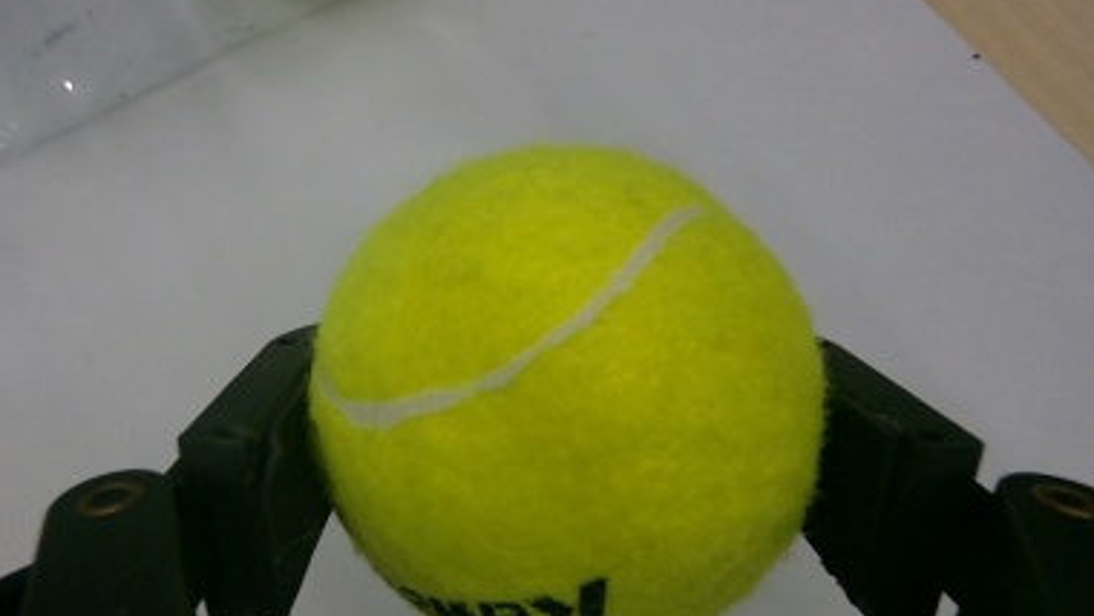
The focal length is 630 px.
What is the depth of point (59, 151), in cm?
19.8
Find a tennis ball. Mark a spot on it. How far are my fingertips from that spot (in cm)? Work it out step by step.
Where the fingertips would meet: at (543, 364), depth ≈ 11.2 cm
Tennis ball: at (568, 384), depth ≈ 6.0 cm
Forward = object depth - fingertip depth = 6.0 - 11.2 = -5.2 cm
Right of the fingertips ≈ -0.2 cm
Down from the fingertips ≈ -0.1 cm
Distance = sqrt(forward^2 + right^2 + down^2) = sqrt((-5.2)^2 + (-0.2)^2 + (-0.1)^2) = 5.2 cm
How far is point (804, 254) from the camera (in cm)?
19.3
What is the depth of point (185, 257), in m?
0.19
